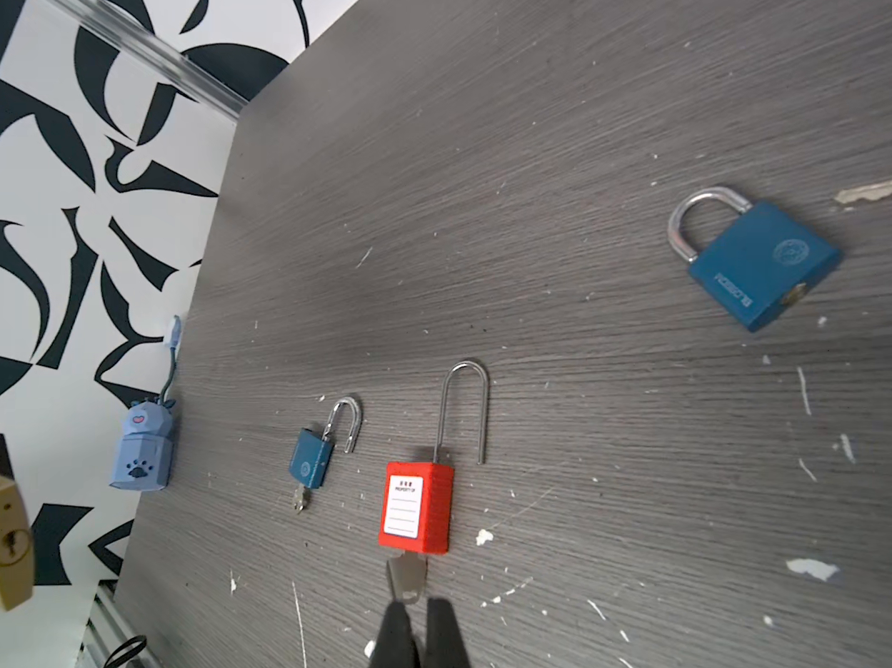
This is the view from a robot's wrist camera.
The red padlock at 418,496 appears at a camera distance of 26.8 cm.
The depth at the blue padlock at 765,261 is 18.1 cm.
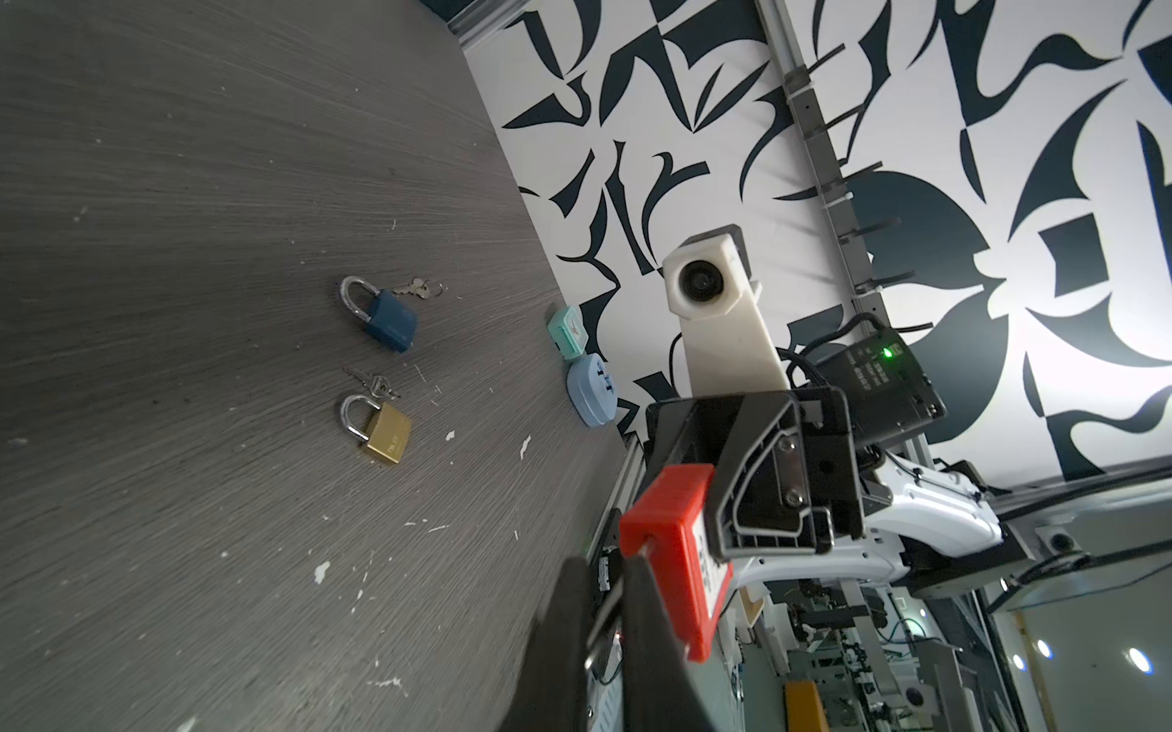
The key at 376,382 appears at a camera distance of 30.6 cm.
The depth at the brass padlock is 29.5 cm.
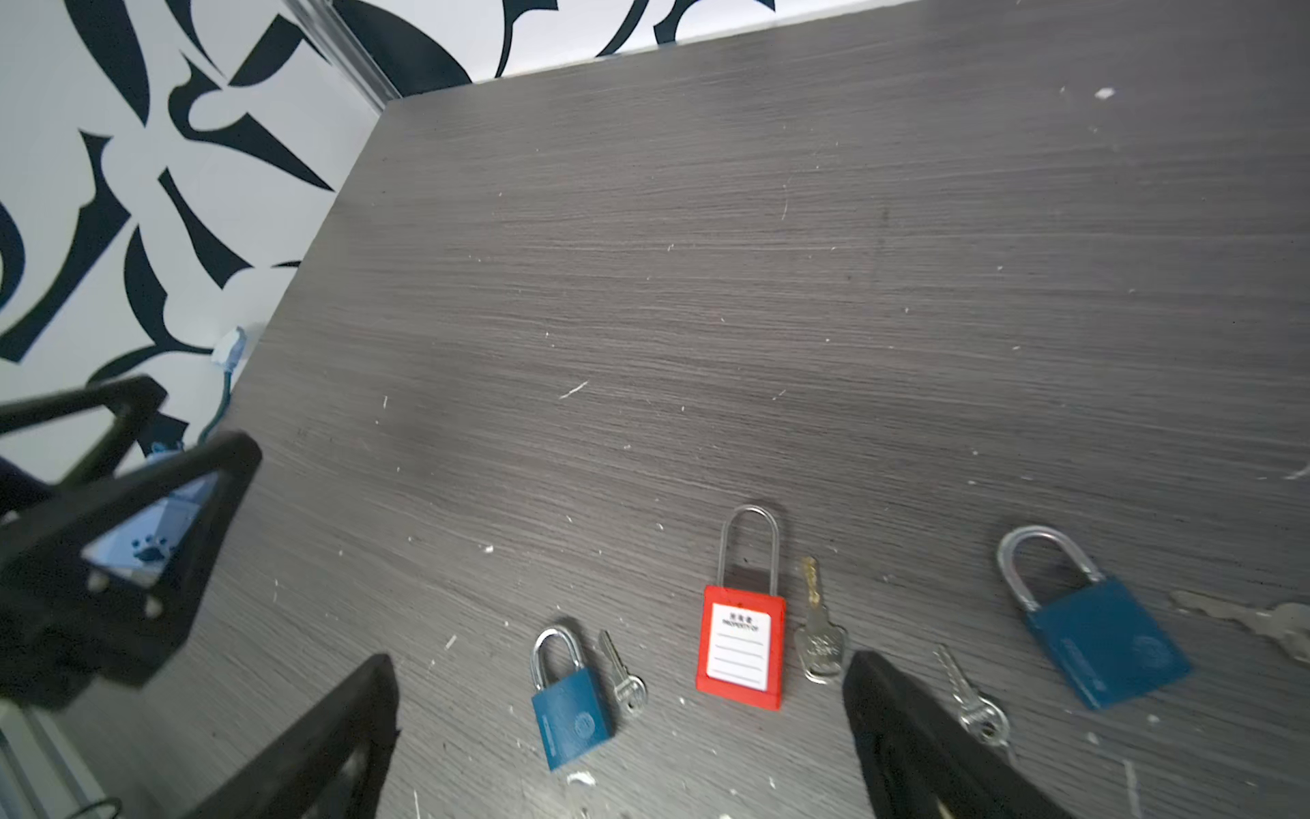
The blue padlock at 1107,643 appears at a camera distance of 17.6 cm.
The depth at the red padlock at 744,621 is 22.0 cm.
